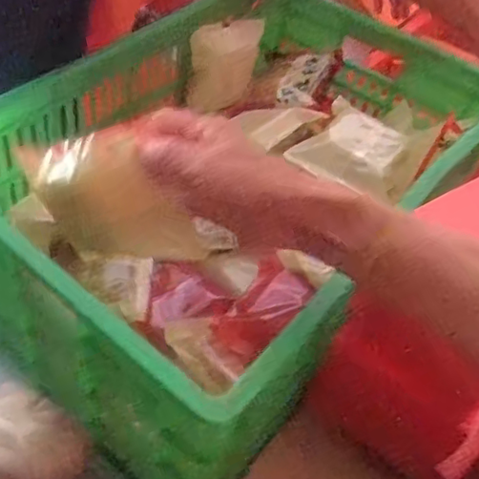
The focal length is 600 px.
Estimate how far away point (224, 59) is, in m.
0.673
